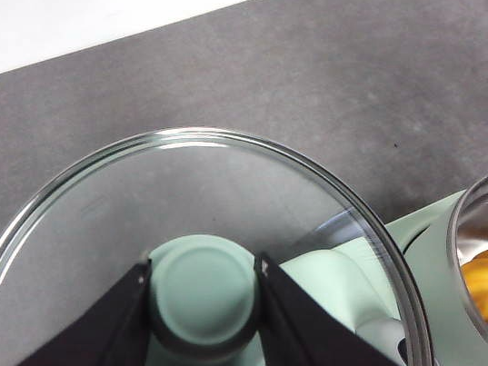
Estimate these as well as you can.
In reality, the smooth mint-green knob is 2.7 centimeters wide.
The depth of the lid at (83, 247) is 15.6 centimeters.
